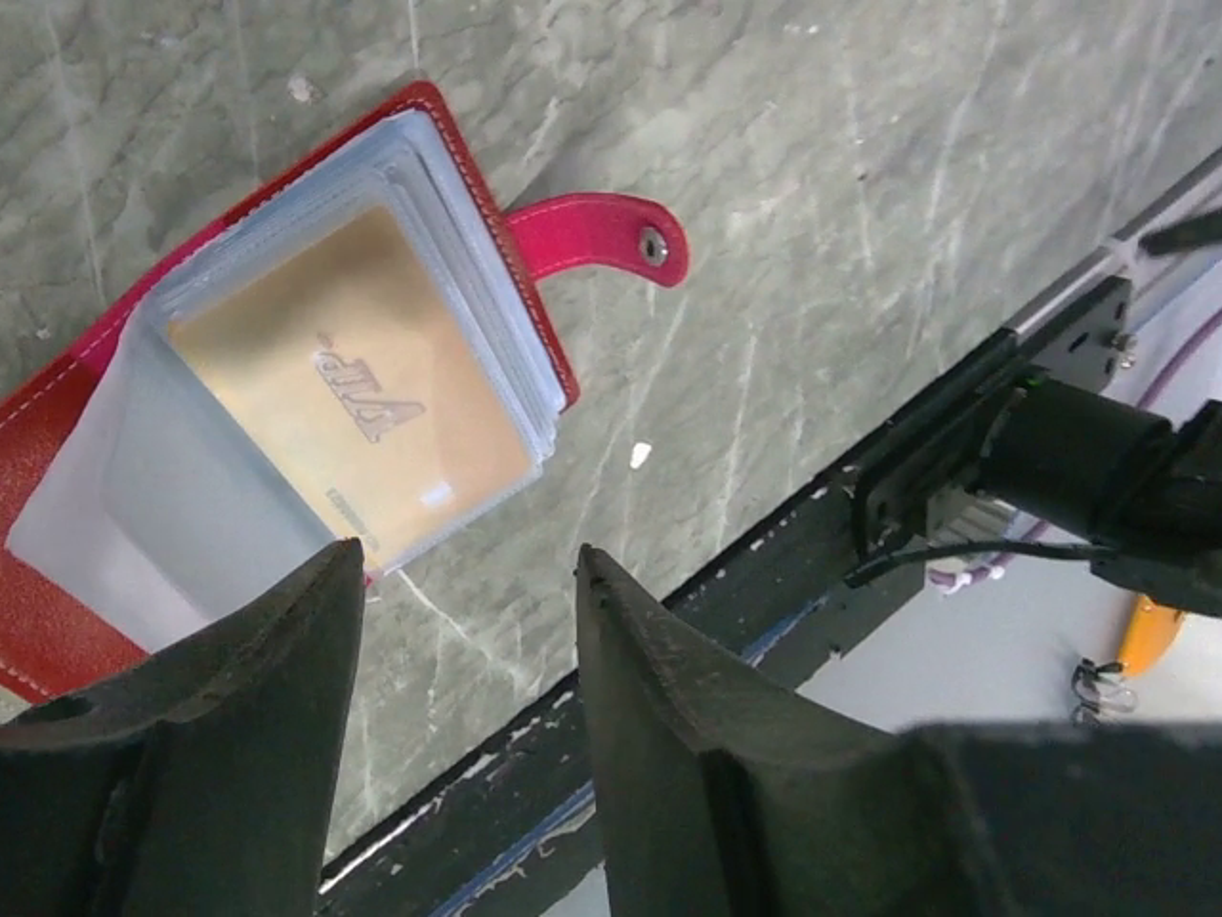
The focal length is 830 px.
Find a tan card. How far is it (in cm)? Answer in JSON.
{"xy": [333, 358], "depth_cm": 18.7}
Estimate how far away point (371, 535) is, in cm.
21.7
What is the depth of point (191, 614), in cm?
17.7
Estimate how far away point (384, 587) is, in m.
0.25
